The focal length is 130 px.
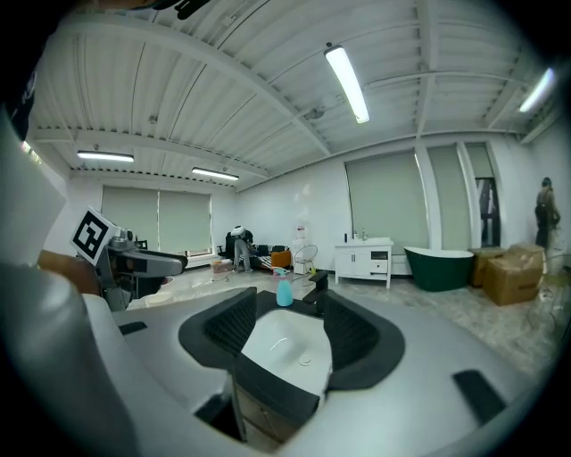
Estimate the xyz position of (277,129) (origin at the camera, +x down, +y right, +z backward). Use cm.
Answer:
(-166.6, -16.7, -205.2)

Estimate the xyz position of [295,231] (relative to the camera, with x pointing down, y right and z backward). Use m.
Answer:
(0.153, 0.212, -3.446)

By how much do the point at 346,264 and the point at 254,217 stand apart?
3175 millimetres

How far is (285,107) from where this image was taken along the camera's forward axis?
139.2 centimetres

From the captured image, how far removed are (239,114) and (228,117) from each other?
6.71 inches

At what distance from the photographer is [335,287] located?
217.3cm

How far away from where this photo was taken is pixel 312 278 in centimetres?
51.4

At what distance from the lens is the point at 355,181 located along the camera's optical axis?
2665mm

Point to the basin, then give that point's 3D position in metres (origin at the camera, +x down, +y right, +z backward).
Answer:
[287, 347], at (0.513, 0.001, -0.451)

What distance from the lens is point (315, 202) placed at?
3.142 metres

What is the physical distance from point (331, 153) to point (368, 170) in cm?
87.7

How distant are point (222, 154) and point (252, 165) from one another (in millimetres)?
838

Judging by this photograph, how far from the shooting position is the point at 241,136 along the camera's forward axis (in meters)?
2.097

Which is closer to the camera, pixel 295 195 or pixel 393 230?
pixel 393 230

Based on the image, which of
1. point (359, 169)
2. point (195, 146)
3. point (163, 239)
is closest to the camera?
point (195, 146)

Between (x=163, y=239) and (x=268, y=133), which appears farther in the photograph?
(x=163, y=239)

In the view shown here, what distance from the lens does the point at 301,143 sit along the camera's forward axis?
98.95 inches

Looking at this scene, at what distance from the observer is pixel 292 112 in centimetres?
151.1
